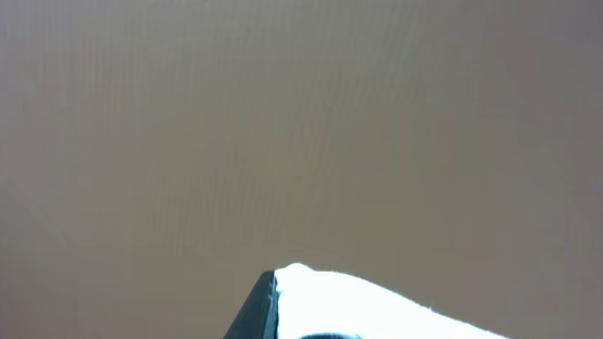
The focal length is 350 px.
the spot at 183,53 depth estimate = 27.2 centimetres
nearest pick (the spot at 140,268, the spot at 550,104) = the spot at 550,104
range to the spot at 107,141 = 30.7 centimetres
the spot at 428,293 depth value = 31.2 centimetres
the spot at 530,61 distance from lens = 24.6 centimetres
true distance the spot at 550,104 to the spot at 107,141 = 35.5 centimetres
spatial distance the spot at 390,155 to the spot at 140,268 = 26.6 centimetres
